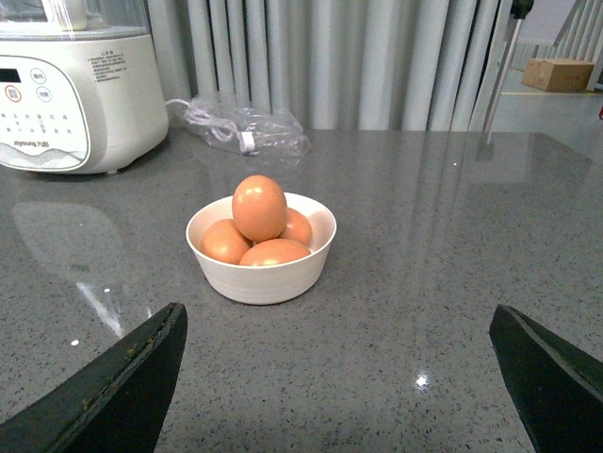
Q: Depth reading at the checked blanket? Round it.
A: Checked blanket not found.
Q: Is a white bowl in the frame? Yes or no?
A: Yes.
